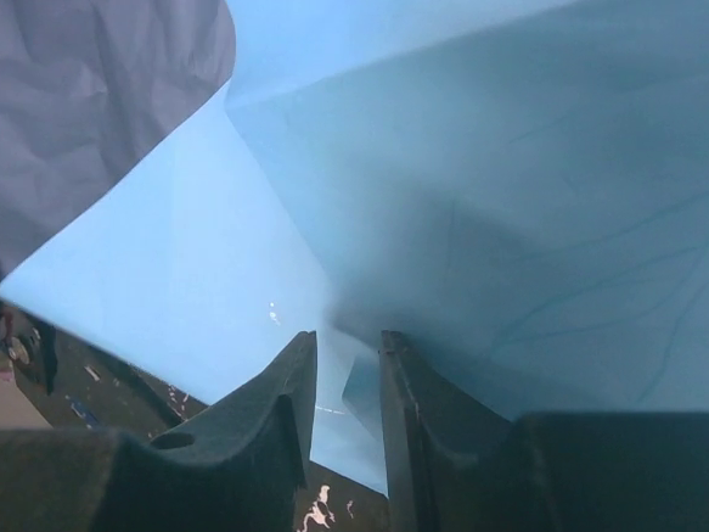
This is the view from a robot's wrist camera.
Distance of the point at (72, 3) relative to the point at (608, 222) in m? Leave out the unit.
0.179

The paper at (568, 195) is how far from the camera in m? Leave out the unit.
0.104

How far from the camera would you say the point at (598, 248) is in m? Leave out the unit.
0.104

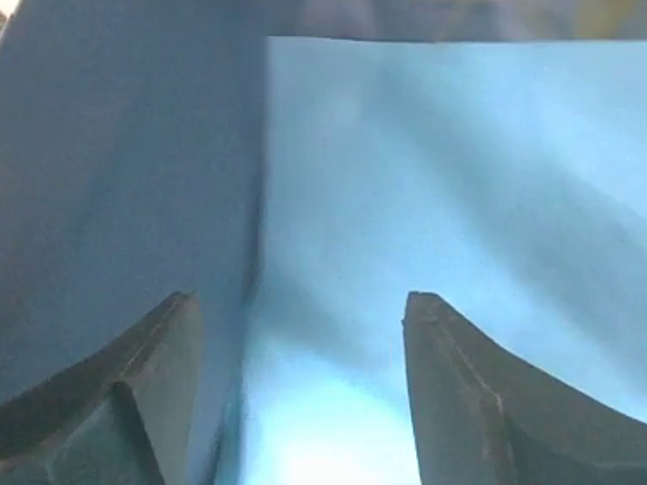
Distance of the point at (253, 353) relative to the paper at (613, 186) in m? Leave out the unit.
0.146

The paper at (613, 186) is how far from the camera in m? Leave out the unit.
0.223

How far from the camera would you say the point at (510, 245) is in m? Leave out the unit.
0.240

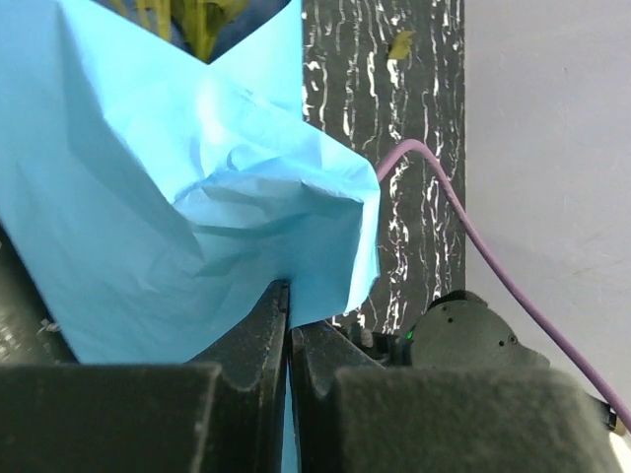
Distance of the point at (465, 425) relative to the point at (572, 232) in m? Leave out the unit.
0.744

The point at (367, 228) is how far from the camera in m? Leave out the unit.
0.108

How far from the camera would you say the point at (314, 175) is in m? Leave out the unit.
0.115

